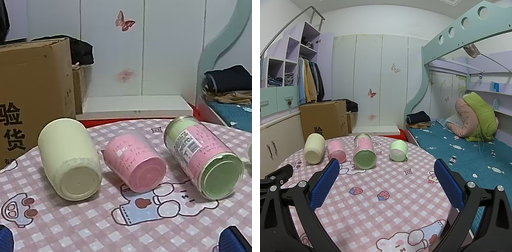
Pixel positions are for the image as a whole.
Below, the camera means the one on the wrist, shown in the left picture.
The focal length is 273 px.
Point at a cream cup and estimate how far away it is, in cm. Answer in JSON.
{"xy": [69, 164], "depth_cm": 30.6}
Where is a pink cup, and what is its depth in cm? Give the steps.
Pixel: (134, 163)
Opposite edges: (114, 137), (155, 186)
Span in the image = sqrt((155 - 114)**2 + (186 - 137)**2) = 64 px
Actual span ~ 8.4 cm
Depth = focal length * actual span / span in the image = 273 * 8.4 / 64 = 35.8 cm
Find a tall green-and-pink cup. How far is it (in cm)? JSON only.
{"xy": [202, 163], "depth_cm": 31.3}
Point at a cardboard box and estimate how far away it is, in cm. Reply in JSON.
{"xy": [18, 94], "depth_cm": 101.6}
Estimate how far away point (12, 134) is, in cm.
110.7
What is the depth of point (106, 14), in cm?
150.1
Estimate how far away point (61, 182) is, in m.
0.311
